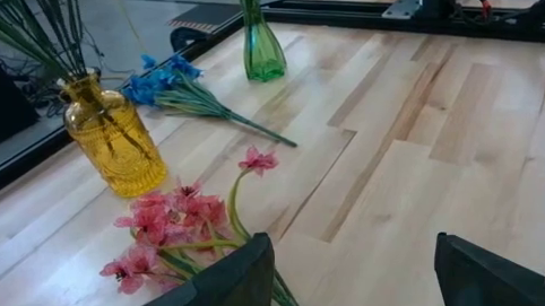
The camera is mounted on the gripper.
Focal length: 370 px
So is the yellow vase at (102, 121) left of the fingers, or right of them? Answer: Should be left.
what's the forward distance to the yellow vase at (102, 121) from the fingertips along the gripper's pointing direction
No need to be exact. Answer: Still 25 centimetres.
